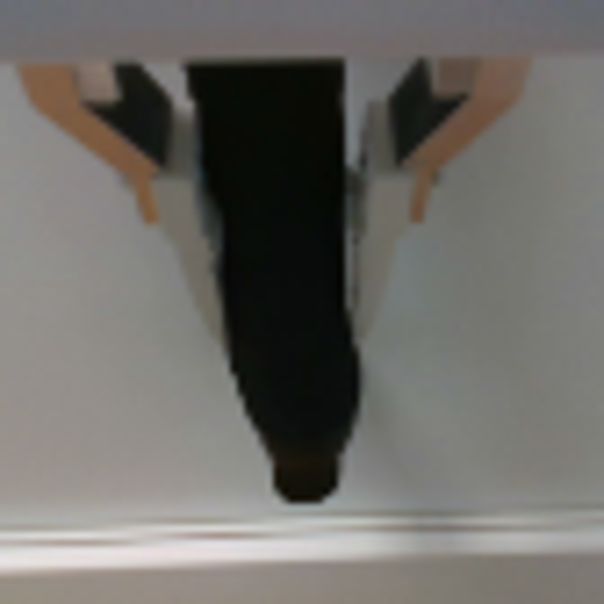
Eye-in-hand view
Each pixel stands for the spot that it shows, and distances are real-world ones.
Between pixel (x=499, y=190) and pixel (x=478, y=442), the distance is 103 millimeters.
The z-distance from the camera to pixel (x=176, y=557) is 316 millimeters.
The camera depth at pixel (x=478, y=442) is 293 millimeters.
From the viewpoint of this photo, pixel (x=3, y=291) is 270 millimeters away.
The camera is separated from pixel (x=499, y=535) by 305 millimeters.
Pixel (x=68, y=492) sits 315 millimeters from the camera.
